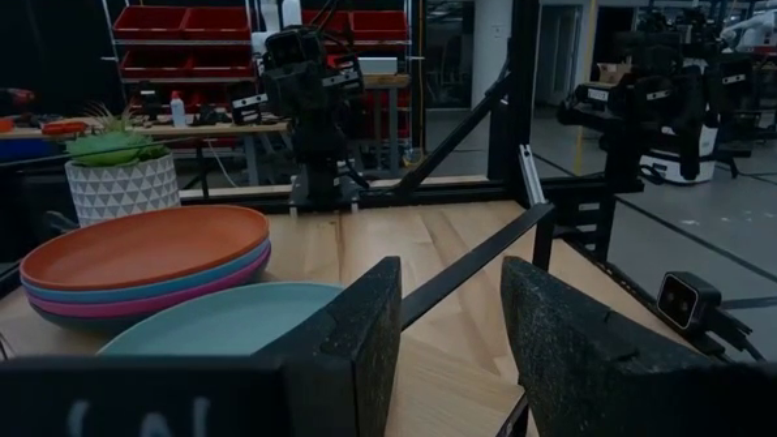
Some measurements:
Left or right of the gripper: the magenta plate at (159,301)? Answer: Left
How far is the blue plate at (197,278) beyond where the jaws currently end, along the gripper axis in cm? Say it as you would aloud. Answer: Twenty centimetres
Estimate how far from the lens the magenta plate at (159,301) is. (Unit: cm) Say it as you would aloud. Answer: Thirty-two centimetres
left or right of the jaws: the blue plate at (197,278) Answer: Left
